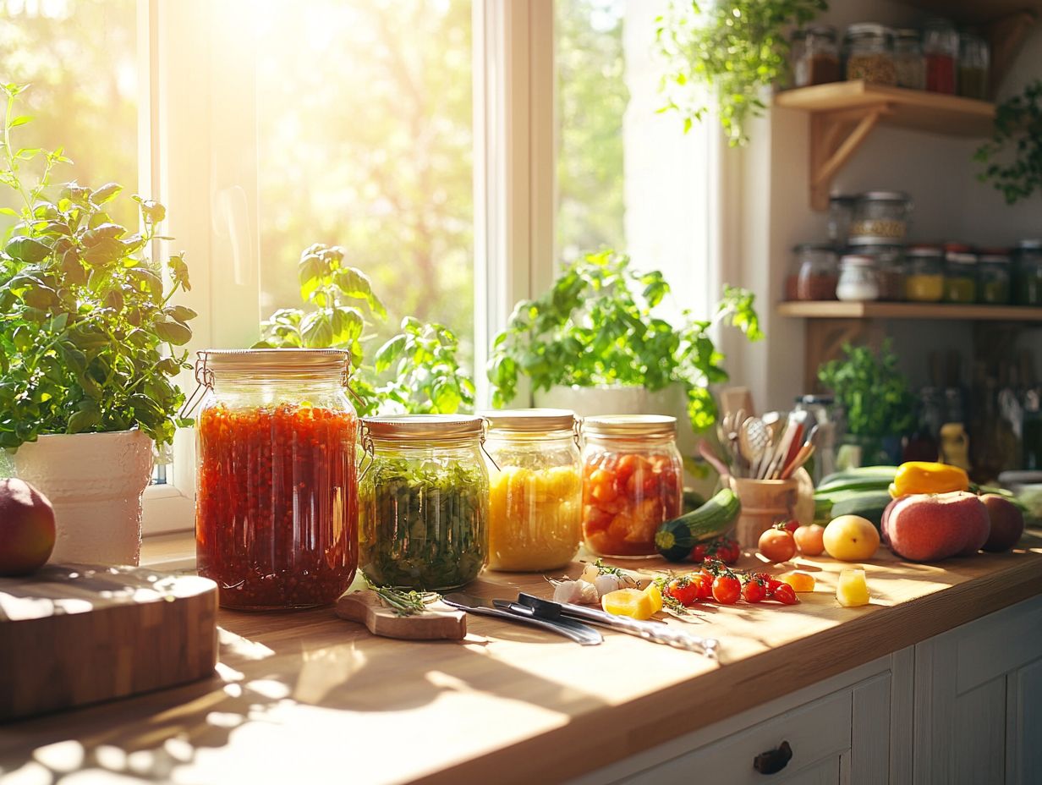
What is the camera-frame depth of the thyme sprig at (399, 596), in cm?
113.1
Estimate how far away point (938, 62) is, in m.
2.29
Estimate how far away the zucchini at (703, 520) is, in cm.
145.0
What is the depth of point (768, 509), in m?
1.58
